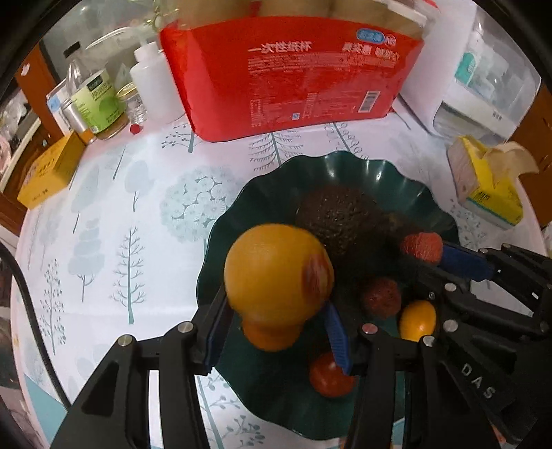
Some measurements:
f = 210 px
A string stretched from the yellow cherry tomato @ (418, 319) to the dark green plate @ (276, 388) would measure 11.3 centimetres.
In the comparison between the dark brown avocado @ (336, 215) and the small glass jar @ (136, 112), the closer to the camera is the dark brown avocado.
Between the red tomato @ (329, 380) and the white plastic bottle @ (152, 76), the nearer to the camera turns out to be the red tomato.
